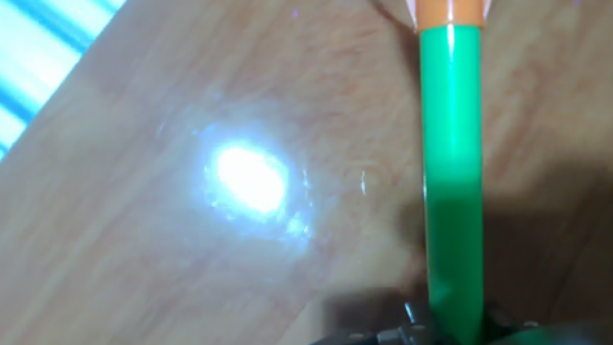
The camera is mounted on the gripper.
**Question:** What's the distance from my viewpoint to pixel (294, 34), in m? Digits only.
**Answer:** 0.308

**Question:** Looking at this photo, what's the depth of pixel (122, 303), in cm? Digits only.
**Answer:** 30.2

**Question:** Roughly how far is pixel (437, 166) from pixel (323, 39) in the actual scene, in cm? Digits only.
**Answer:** 15.6

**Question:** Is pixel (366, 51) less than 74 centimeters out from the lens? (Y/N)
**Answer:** Y

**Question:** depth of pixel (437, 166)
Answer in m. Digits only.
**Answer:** 0.170

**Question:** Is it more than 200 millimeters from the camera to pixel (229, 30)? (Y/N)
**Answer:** Y

